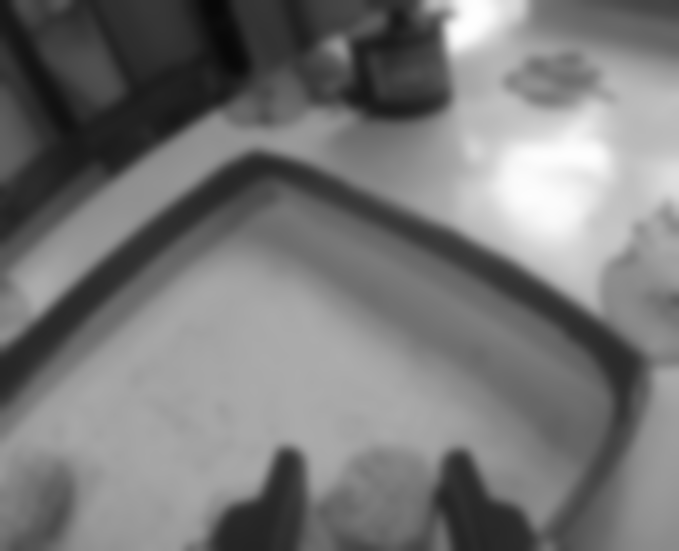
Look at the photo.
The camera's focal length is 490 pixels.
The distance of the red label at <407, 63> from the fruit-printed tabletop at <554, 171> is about 102 mm.
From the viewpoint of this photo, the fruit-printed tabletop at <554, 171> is 219 mm away.
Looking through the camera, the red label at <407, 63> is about 256 mm away.
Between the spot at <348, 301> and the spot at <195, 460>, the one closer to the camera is the spot at <195, 460>.
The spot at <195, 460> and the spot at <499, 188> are 175 mm apart.
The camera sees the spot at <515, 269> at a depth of 146 mm.
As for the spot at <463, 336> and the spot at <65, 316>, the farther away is the spot at <65, 316>.
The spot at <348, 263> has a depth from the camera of 206 mm.
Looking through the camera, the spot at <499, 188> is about 220 mm away.
